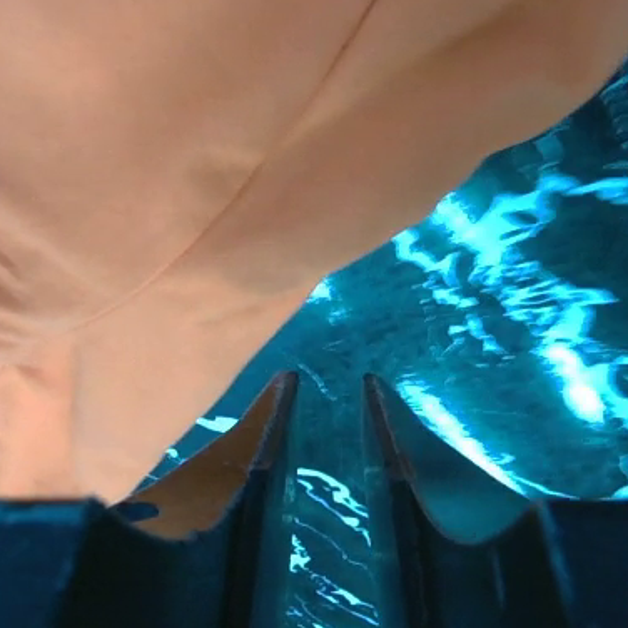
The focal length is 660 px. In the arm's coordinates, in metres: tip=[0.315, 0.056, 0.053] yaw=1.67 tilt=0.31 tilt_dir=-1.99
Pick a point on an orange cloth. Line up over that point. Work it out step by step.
Orange cloth: at (101, 129)
Going straight down, the gripper lands at: (374, 268)
Gap right in the picture ≈ -0.071 m
Gap up in the picture ≈ 0.037 m
Picture right, in the arm's axes = (cos(yaw), sin(yaw)) = (cos(1.67), sin(1.67)) = (-0.099, 0.995)
Picture up, in the arm's axes = (-sin(yaw), cos(yaw)) = (-0.995, -0.099)
Move = gap right × picture right + gap up × picture up = -0.071 × (-0.099, 0.995) + 0.037 × (-0.995, -0.099) = (-0.030, -0.074) m
Target = tip + move = (0.315, 0.056) + (-0.030, -0.074) = (0.285, -0.018) m
Length of the move = √((-0.030)² + (-0.074)²) = 0.080 m
Lined up to begin with (within 0.02 m)? 0.080 ≥ 0.02, so no
